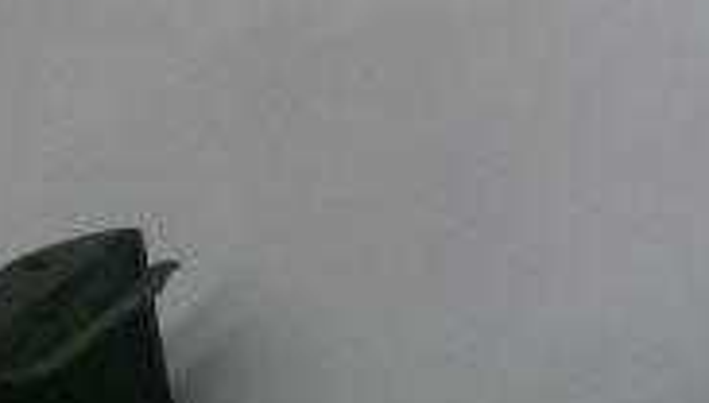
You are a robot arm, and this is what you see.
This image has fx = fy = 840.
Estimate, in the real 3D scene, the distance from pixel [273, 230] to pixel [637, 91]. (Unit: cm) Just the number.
5.1
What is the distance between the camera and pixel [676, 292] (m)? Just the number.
0.095
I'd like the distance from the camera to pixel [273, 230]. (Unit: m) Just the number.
0.108
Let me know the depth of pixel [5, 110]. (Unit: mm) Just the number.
123
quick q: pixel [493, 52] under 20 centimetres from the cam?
yes
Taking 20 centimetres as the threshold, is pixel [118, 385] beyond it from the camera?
no
